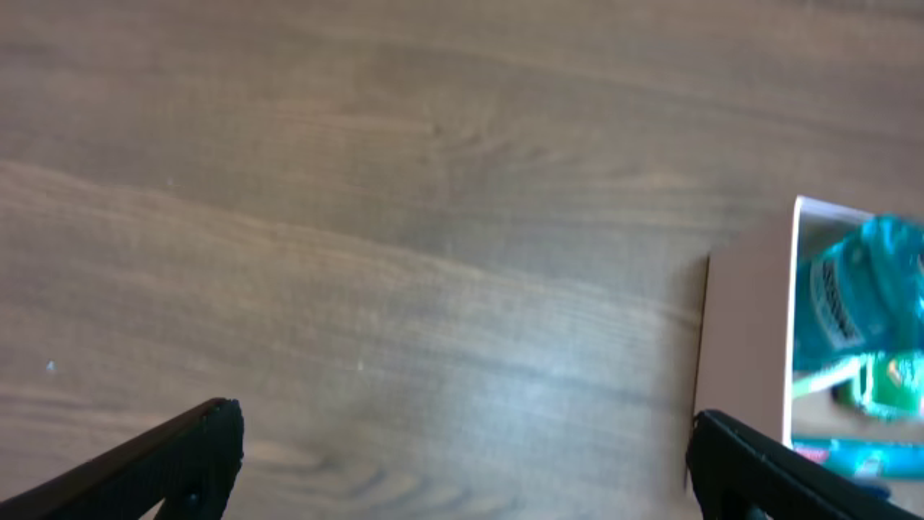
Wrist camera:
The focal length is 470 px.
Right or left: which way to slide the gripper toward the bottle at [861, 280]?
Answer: Right
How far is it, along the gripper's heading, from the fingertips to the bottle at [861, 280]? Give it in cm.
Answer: 16.0 cm
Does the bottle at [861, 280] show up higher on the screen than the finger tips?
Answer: Yes
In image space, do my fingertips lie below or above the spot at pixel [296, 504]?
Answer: Above
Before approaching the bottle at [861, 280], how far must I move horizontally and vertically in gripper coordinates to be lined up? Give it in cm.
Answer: 22.4 cm to the right and 5.3 cm down
